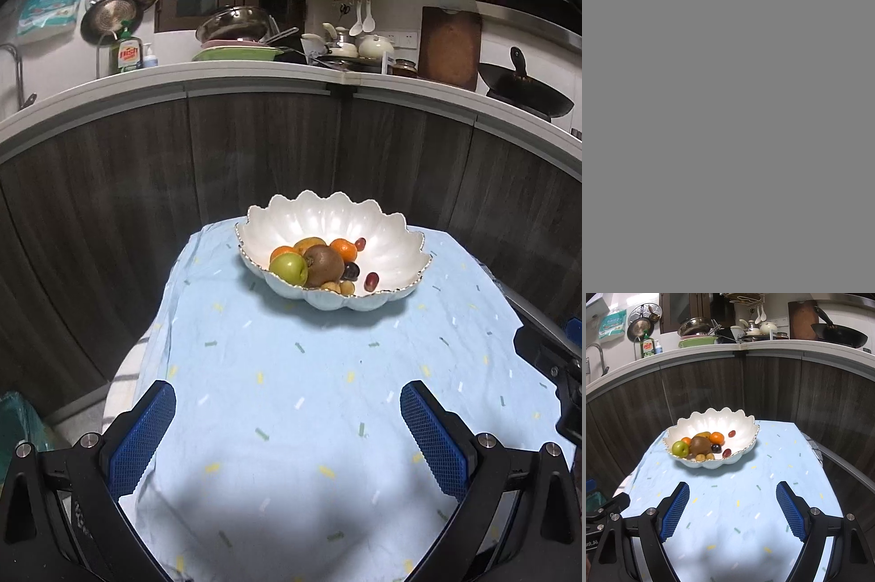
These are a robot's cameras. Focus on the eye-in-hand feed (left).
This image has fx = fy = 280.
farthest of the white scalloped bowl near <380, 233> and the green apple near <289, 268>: white scalloped bowl
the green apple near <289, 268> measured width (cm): 4
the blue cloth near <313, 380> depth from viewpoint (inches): 11
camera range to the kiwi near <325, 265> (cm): 34
